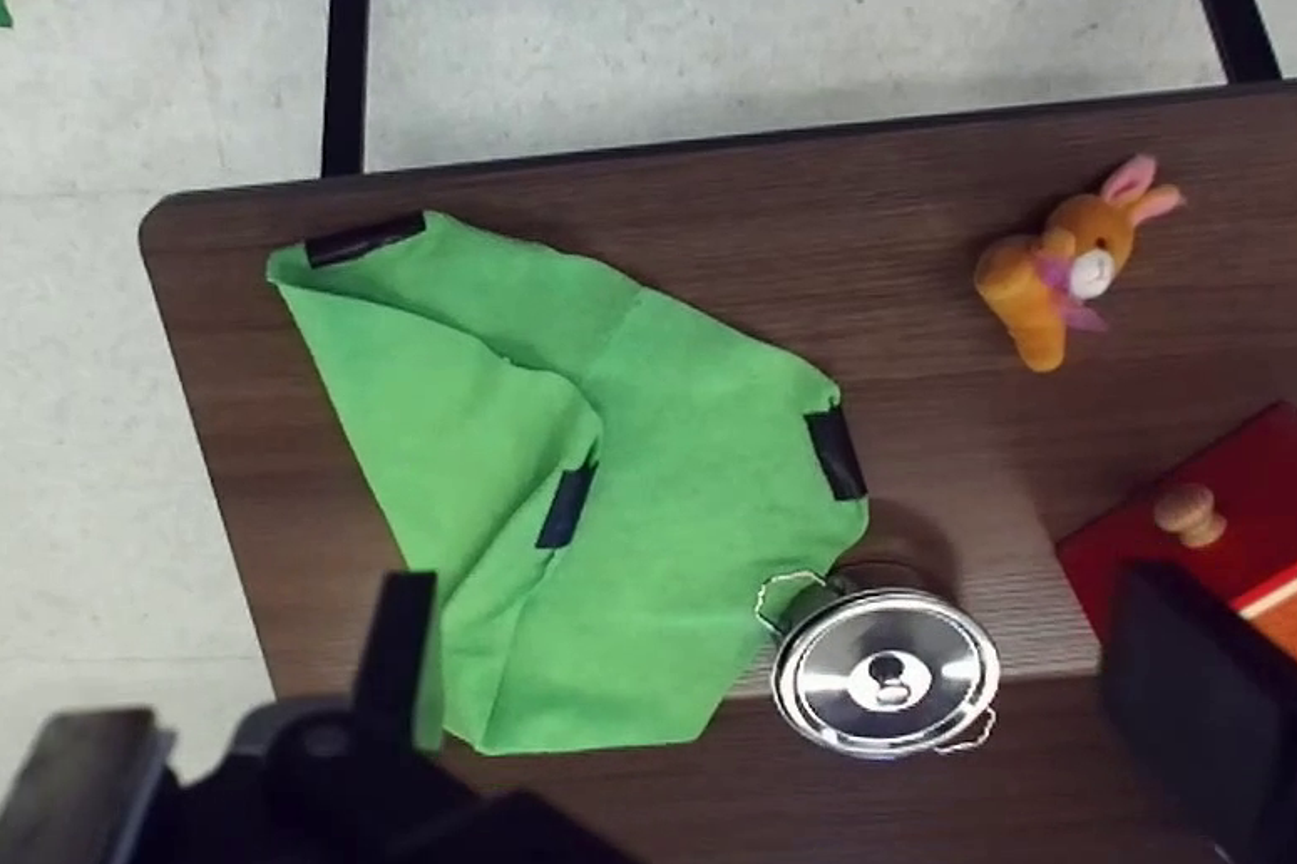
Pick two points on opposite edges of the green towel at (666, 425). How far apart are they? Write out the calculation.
Real size ≈ 20.0 cm
Edges: (393, 528), (816, 370)
Size in the image = √((816 − 393)² + (528 − 370)²) = 452 px
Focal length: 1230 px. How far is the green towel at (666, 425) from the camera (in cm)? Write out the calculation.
Distance = focal length × real size / size in the image = 1230 × 20.0 / 452 = 54.4 cm
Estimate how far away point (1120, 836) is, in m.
0.651
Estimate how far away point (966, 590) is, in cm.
56.7
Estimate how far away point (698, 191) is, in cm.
48.2
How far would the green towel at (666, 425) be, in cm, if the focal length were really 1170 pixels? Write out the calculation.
Distance = focal length × real size / size in the image = 1170 × 20.0 / 452 = 51.8 cm
